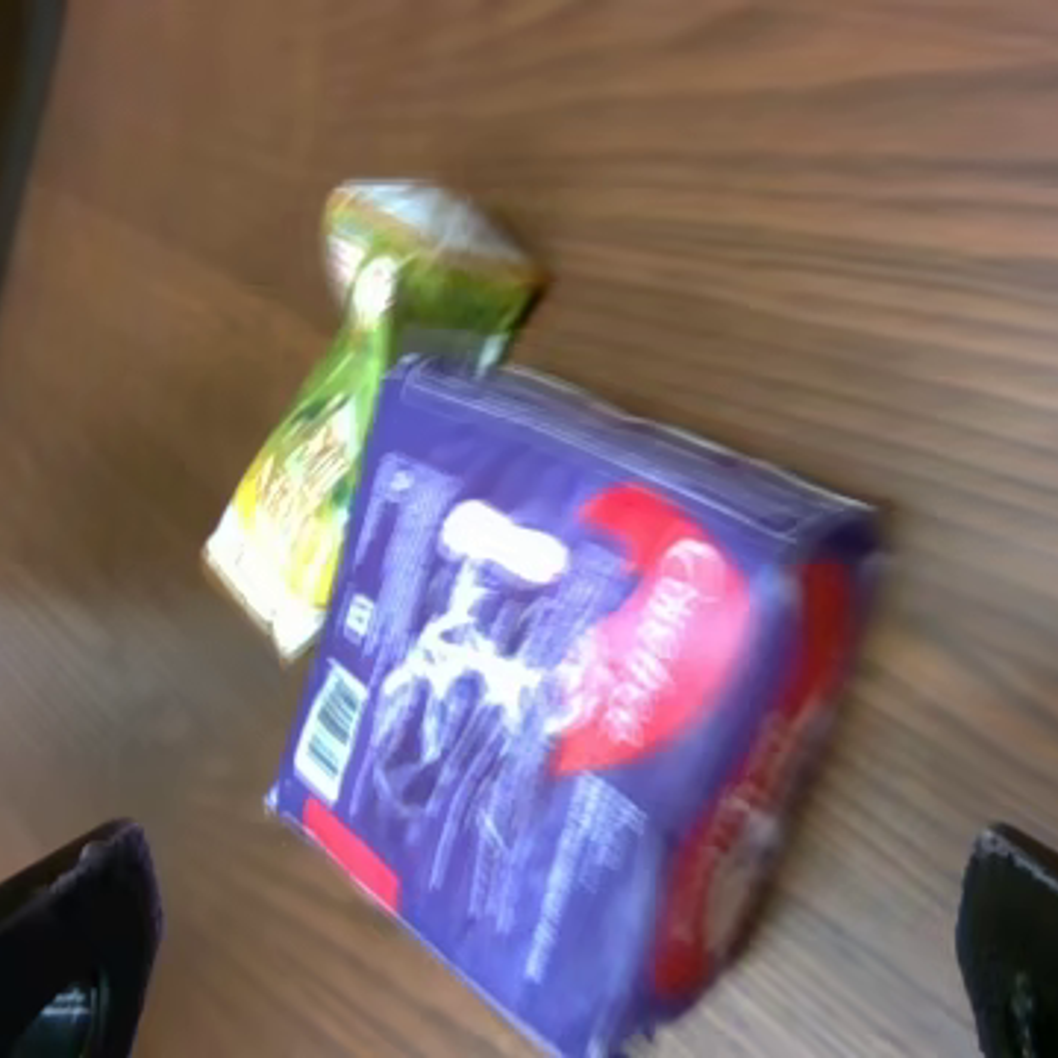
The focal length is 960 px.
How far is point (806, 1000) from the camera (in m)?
0.224
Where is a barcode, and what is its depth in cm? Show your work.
Pixel: (330, 730)
Edges: (314, 784), (346, 671)
Size in pixels = sqrt((346 - 314)^2 + (784 - 671)^2) = 117 px
True size: about 3.0 cm
Distance from the camera = focal length * true size / size in pixels = 960 * 3.0 / 117 = 24.6 cm
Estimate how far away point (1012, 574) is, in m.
0.198
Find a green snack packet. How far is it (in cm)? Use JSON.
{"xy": [433, 277], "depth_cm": 24.1}
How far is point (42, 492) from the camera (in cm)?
43.8
